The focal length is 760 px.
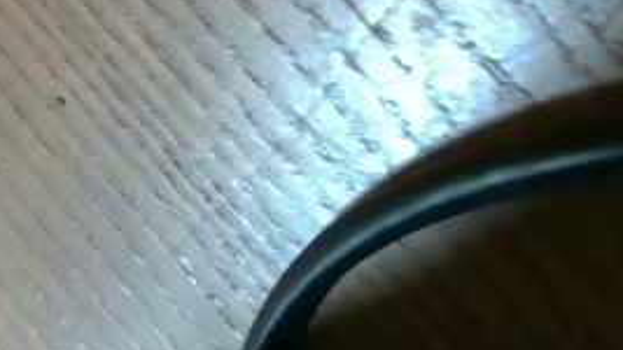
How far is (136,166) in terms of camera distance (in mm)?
89

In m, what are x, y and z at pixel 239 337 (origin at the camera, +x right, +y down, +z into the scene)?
(-0.009, 0.020, 0.093)

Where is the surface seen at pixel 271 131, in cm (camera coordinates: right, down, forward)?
(-0.4, -0.4, 7.6)

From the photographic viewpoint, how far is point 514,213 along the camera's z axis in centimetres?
6.7

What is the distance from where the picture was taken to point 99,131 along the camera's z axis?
0.089 meters

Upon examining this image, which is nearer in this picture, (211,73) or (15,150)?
(211,73)

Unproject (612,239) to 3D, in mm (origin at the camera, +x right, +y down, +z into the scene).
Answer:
(24, 5, 64)

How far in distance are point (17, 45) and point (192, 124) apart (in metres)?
0.026

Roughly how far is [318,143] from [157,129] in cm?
2.0

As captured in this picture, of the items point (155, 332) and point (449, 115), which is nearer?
point (449, 115)

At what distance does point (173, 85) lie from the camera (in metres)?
0.080

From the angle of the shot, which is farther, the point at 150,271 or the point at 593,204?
the point at 150,271

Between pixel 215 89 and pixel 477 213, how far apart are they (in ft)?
0.094

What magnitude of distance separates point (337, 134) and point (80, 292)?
0.052m

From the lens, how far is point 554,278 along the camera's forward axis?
0.068 meters

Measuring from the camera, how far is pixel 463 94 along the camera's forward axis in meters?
0.065

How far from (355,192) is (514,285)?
1.7 centimetres

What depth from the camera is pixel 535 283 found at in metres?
0.069

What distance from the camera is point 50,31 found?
0.281 feet

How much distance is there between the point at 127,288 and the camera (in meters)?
0.100
